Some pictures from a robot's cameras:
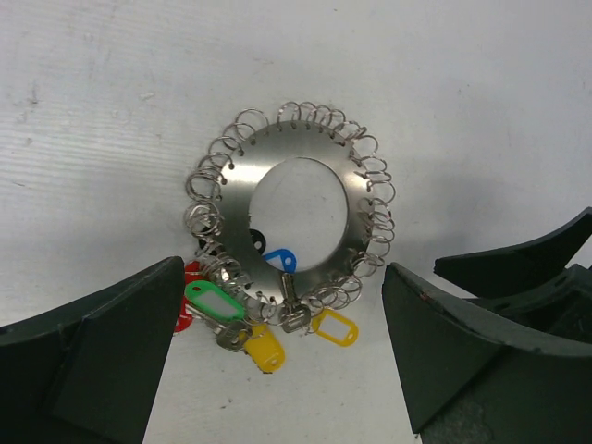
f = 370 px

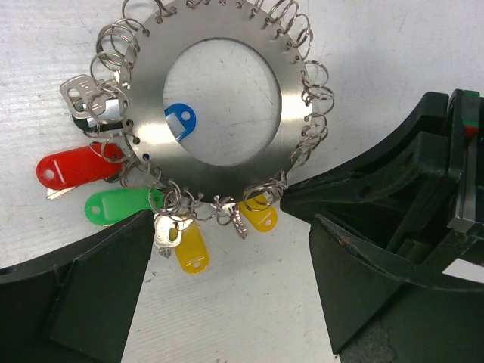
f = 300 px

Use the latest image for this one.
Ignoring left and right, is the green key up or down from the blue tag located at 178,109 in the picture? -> down
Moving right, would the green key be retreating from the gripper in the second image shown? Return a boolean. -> false
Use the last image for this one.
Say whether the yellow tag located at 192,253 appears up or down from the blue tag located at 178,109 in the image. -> down
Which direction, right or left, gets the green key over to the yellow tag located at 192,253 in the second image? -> right
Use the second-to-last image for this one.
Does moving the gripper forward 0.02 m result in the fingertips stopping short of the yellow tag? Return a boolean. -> true
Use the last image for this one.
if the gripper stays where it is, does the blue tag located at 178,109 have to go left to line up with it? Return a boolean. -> false
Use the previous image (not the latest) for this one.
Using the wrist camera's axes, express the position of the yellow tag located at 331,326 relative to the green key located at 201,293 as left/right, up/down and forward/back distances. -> right by 0.091 m / down by 0.038 m / forward by 0.061 m
